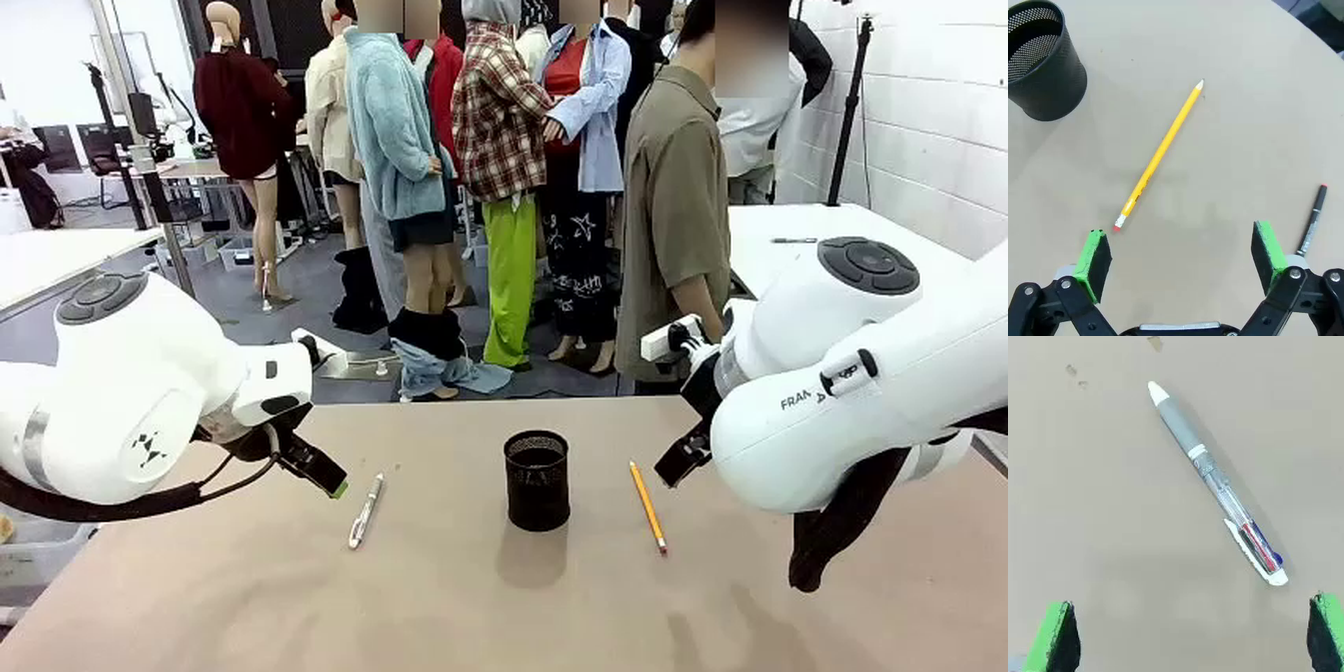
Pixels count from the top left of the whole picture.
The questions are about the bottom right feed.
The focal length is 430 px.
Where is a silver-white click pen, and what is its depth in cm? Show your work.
Pixel: (1217, 484)
Opposite edges: (1148, 383), (1282, 584)
Apparent size = √((1282 - 1148)² + (584 - 383)²) = 242 px
Actual size ≈ 14.0 cm
Distance from the camera = focal length · actual size / apparent size = 430 · 14.0 / 242 = 24.9 cm
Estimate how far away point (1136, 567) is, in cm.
24.8
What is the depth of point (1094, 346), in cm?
26.7
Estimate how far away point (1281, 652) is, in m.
0.231
